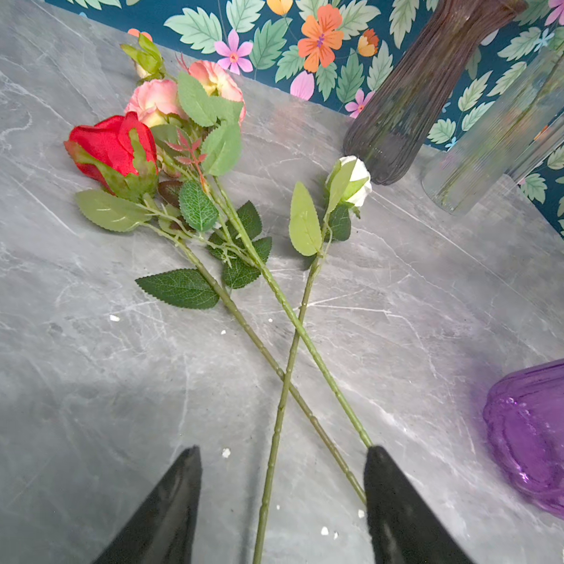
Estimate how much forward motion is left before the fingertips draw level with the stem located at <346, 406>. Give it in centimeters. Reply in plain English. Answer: In the pointing direction, the distance still to close between the jaws and the stem located at <346, 406> is 9.4 centimeters.
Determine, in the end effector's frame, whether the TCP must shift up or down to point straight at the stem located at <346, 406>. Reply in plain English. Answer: To aim directly at the stem located at <346, 406>, the end effector must shift, in its own frame, down.
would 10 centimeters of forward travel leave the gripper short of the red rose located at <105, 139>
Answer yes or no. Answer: Yes
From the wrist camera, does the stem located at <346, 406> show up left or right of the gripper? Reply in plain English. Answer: For alignment with the stem located at <346, 406>, the direction of travel is right.
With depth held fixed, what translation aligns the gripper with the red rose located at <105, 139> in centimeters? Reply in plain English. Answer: Depth aside, aligning with the red rose located at <105, 139> needs a move of 12.6 centimeters to the left and 7.4 centimeters up.
